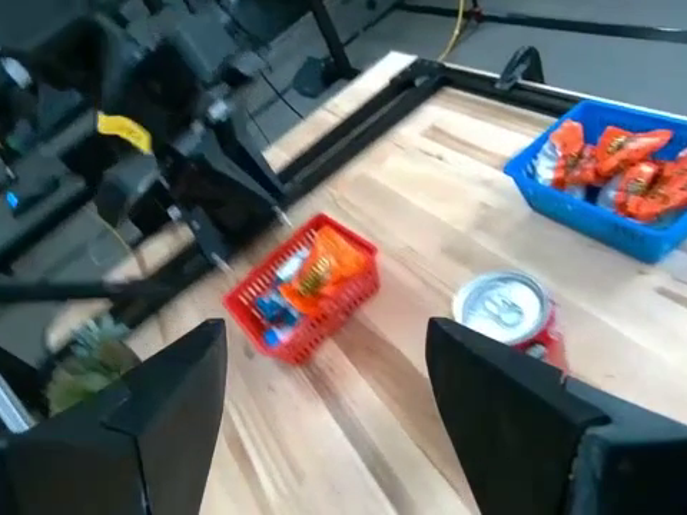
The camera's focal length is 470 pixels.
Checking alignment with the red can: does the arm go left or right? right
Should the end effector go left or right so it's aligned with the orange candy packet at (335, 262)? right
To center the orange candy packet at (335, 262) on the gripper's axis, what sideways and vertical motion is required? 1.4 in right, 4.5 in down
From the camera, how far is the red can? 11.2 in
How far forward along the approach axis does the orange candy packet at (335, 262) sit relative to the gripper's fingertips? 13.6 in
